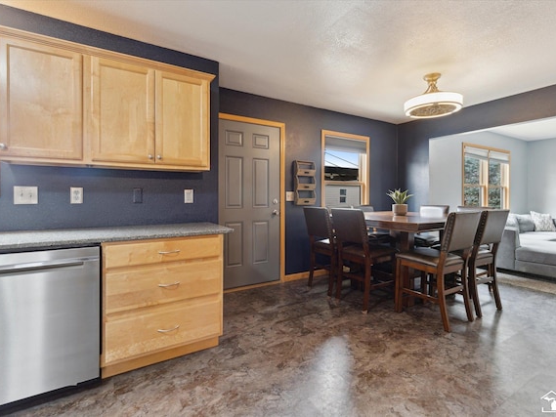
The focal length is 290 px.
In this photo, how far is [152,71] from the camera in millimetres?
2169

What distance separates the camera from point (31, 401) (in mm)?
1640

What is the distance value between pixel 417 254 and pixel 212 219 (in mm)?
1971

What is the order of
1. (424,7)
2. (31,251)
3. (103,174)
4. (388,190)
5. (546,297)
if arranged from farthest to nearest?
1. (388,190)
2. (546,297)
3. (103,174)
4. (424,7)
5. (31,251)

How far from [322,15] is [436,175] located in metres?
3.62

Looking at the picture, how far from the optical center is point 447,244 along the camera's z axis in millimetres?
2376

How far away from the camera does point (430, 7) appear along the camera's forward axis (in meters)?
1.90

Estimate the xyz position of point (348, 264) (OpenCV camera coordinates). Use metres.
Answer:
(0.92, 0.73, 3.73)

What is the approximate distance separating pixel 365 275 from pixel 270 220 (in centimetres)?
144

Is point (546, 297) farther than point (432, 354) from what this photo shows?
Yes

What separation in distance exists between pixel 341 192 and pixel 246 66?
2.36 meters

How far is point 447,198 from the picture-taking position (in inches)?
194

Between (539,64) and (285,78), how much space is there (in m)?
2.45

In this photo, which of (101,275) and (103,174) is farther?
(103,174)

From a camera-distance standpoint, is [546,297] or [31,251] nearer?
[31,251]

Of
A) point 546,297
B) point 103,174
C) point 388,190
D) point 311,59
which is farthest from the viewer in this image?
point 388,190

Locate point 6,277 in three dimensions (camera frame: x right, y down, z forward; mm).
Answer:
(-1391, 356, 1508)

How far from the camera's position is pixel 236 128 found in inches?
138

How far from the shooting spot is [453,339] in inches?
89.6

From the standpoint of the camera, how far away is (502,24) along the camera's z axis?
2.07m

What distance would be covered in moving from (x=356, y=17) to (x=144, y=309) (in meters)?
2.47

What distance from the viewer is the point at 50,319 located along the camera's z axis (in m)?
1.62

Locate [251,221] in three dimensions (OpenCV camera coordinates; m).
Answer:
(-0.33, 0.16, 3.64)
